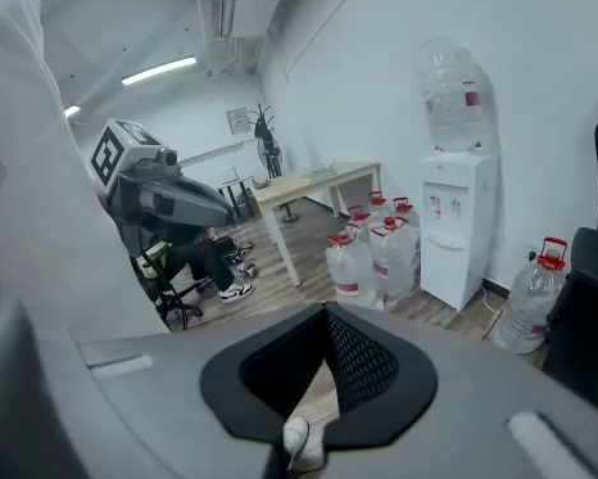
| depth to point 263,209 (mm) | 1291 |
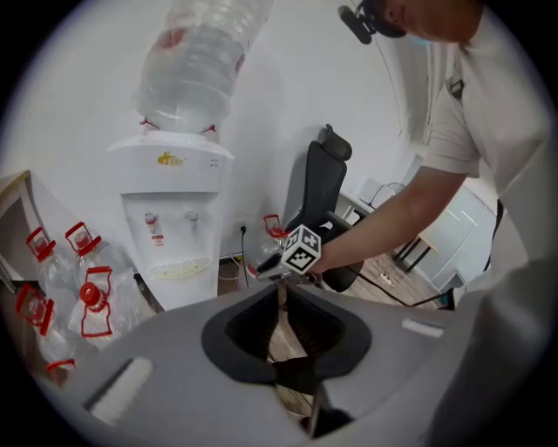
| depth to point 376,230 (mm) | 244 |
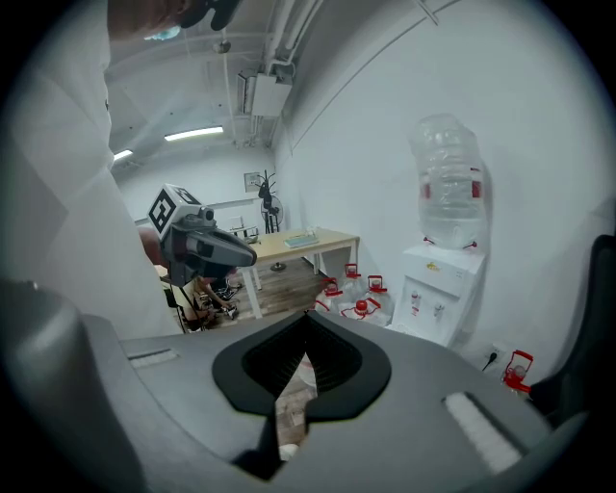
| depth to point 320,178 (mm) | 1685 |
